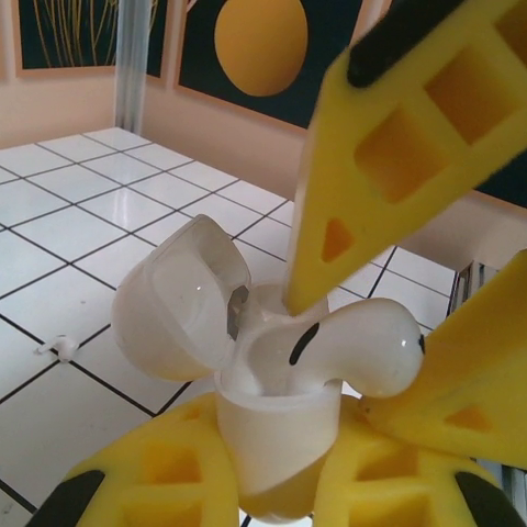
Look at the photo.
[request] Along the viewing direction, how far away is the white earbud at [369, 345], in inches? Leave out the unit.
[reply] 2.5
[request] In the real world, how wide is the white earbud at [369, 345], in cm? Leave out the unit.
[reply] 1.4
